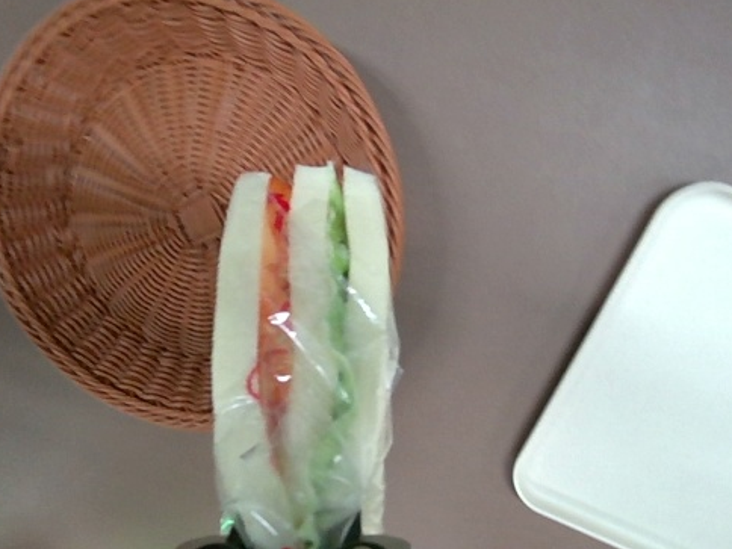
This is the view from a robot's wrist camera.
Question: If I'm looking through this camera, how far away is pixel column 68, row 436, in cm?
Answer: 49.7

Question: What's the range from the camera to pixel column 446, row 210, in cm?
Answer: 41.5

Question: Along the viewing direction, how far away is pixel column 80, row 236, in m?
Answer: 0.444

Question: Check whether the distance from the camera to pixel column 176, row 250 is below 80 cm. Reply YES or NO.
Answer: YES

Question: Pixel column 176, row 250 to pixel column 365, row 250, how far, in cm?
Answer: 32.7

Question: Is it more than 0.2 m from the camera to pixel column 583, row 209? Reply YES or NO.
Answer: YES

